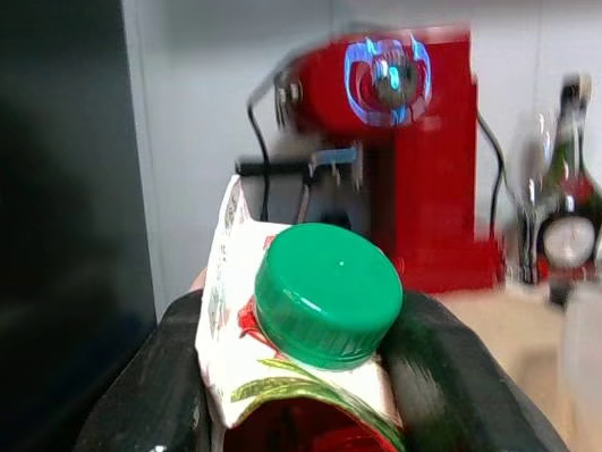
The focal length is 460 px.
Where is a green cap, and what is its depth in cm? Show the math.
Pixel: (328, 294)
Edges: (262, 259), (387, 331)
Size in pixels = √((387 - 262)² + (331 - 259)²) = 144 px
Real size ≈ 2.4 cm
Distance = focal length × real size / size in pixels = 460 × 2.4 / 144 = 7.7 cm
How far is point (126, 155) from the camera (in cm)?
63.5
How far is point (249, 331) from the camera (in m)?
0.080
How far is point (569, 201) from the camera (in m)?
0.574
